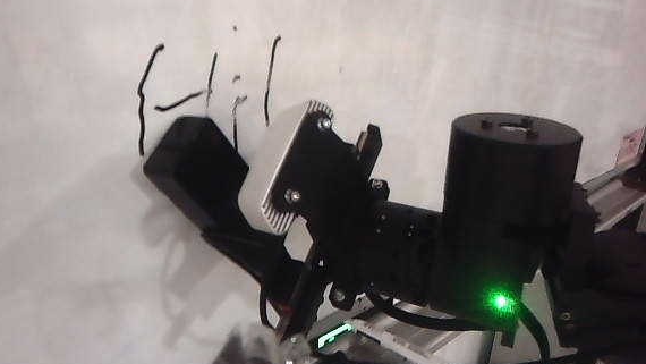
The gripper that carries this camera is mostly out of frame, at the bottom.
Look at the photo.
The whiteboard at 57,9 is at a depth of 10.9 inches.
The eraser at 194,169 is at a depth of 12.9 inches.
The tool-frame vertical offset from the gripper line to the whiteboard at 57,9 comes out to 0.4 inches up.
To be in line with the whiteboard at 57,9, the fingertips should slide 4.7 inches left.
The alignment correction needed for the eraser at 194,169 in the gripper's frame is 2.2 inches left and 3.6 inches down.
